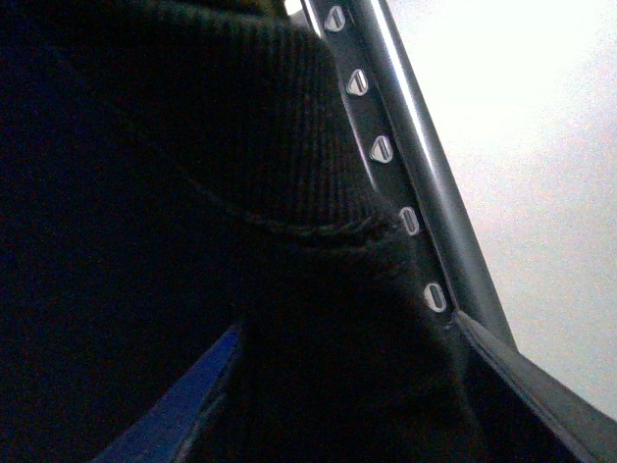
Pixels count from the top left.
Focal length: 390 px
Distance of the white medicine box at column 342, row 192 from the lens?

This image doesn't seem to have a white medicine box in it.

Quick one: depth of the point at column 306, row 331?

Approximately 7.3 centimetres

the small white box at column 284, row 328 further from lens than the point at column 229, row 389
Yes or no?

I can't spot any small white box.

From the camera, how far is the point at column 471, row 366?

Approximately 7.8 centimetres

